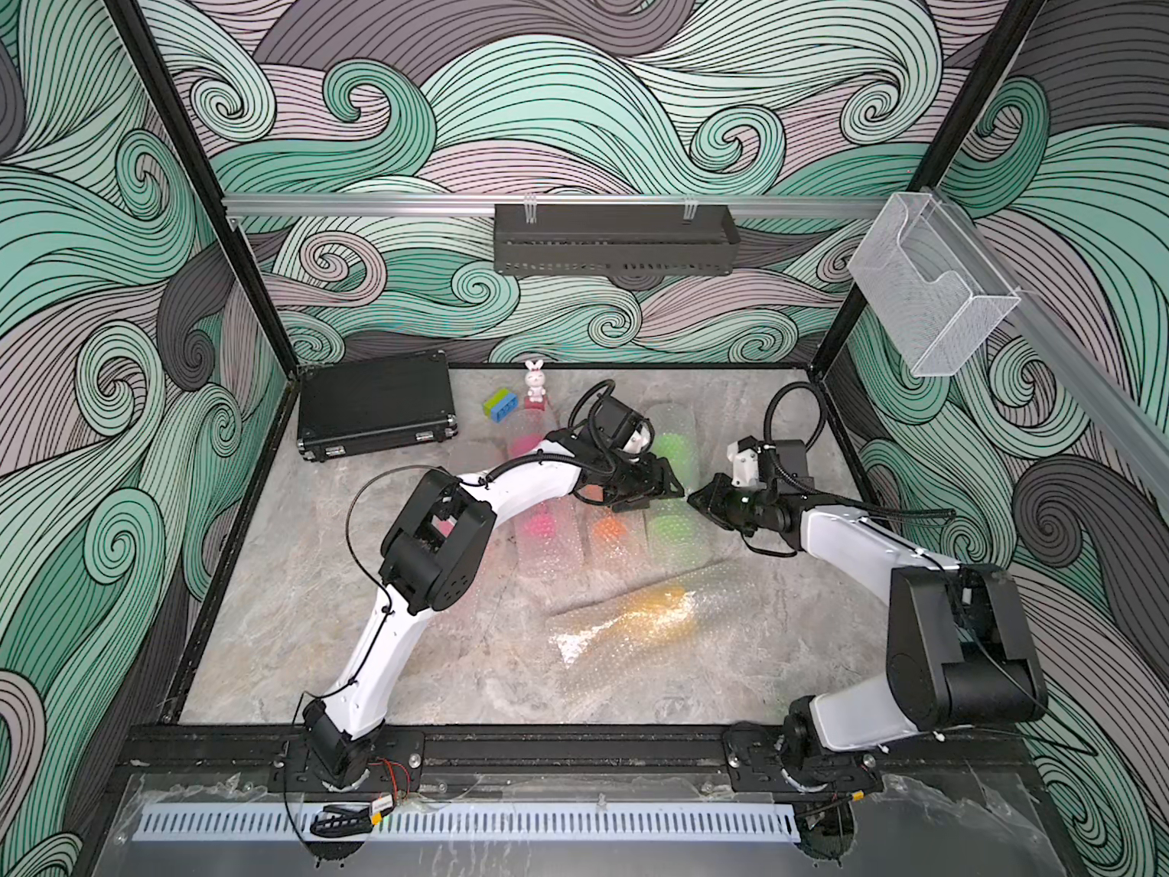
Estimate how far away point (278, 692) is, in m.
0.806
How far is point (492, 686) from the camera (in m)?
0.815
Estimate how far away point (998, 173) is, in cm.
81.4
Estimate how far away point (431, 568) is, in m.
0.572
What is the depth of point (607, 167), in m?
0.943
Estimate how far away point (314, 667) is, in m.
0.830
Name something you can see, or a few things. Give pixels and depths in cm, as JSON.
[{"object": "green blue toy block", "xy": [499, 406], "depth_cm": 114.8}, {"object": "bubble wrap of yellow glass", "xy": [711, 621], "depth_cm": 80.2}, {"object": "black hard case", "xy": [408, 395], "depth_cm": 121.9}, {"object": "yellow wine glass wrapped", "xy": [663, 611], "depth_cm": 79.5}]
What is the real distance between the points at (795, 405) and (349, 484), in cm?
92.3
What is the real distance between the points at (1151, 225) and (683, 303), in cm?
66.0
